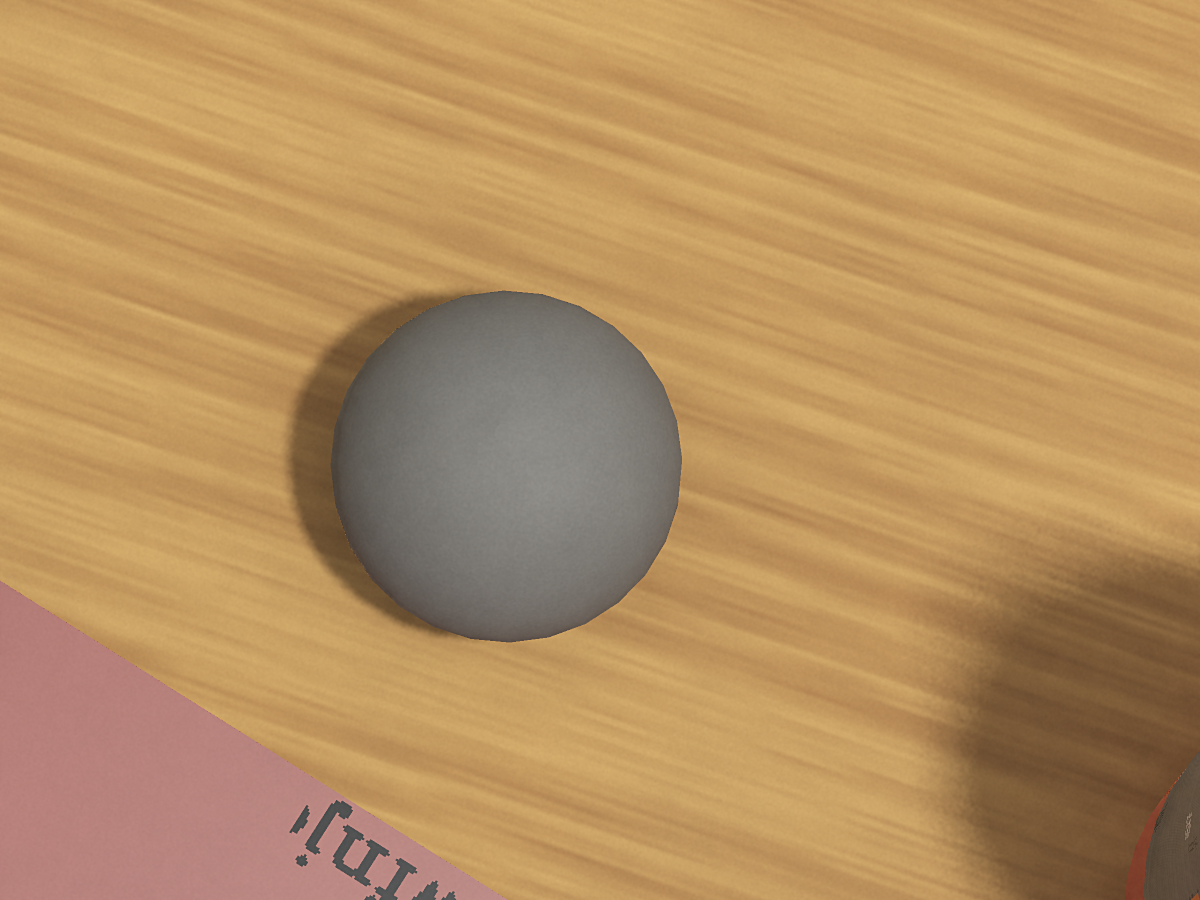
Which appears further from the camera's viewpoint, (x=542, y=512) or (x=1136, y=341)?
(x=1136, y=341)

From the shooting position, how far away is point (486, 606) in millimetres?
1035

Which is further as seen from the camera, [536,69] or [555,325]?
[536,69]

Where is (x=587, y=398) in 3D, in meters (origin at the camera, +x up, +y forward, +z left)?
(0.010, 1.028, 0.002)

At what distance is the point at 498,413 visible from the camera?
102.3cm

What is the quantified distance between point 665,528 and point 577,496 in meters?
0.028

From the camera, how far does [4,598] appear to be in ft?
3.555

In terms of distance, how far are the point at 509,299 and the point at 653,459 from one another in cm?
4.1

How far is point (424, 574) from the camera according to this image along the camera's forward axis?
3.390 feet

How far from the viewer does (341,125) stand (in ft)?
3.615

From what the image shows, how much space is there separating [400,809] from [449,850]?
12mm

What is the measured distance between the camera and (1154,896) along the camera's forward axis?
1016 mm

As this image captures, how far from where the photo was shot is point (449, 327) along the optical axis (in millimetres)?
1037

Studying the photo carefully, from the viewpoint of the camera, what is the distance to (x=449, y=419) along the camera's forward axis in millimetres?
1025

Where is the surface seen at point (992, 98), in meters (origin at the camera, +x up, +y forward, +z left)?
(0.070, 1.103, -0.078)

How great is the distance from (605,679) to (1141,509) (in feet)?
0.361
